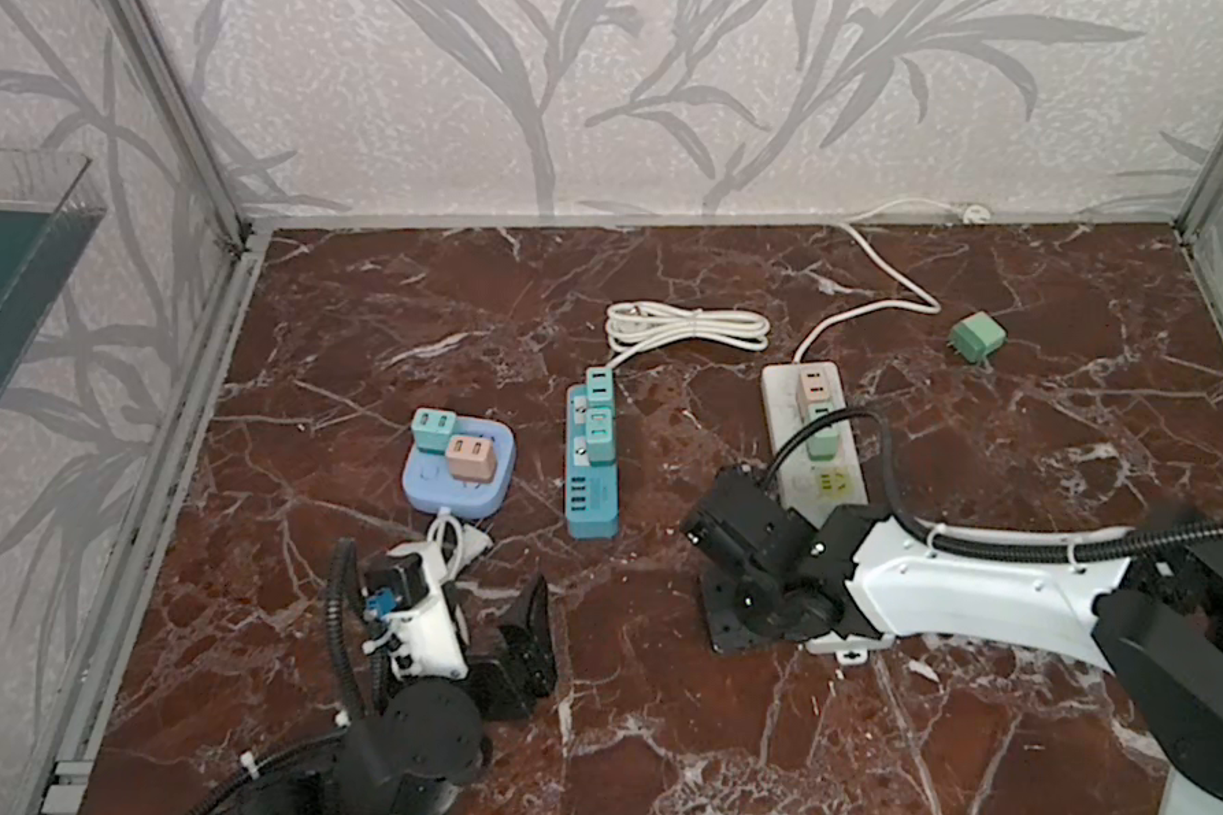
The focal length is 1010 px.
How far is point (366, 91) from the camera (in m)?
1.14
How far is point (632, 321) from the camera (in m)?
1.11
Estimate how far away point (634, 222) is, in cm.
126.3
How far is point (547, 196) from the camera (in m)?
1.27
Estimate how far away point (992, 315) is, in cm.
113.7
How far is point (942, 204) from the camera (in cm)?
128.2
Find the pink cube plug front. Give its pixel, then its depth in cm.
(470, 456), 94.8 cm
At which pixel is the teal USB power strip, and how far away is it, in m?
(590, 410), 0.986 m
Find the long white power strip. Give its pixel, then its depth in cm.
(812, 452), 99.7 cm
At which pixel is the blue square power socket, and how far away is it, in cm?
(427, 485), 98.8 cm
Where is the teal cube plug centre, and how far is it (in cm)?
(432, 428), 97.3 cm
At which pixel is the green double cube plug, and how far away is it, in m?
(977, 336), 1.107 m
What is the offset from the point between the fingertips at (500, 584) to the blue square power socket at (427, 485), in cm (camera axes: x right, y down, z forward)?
-10.6, -4.2, 20.4
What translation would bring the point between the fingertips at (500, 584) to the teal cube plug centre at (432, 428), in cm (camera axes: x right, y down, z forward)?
-9.8, -10.0, 18.9
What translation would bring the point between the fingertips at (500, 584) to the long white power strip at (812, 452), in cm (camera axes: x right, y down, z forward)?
27.3, -7.3, 21.3
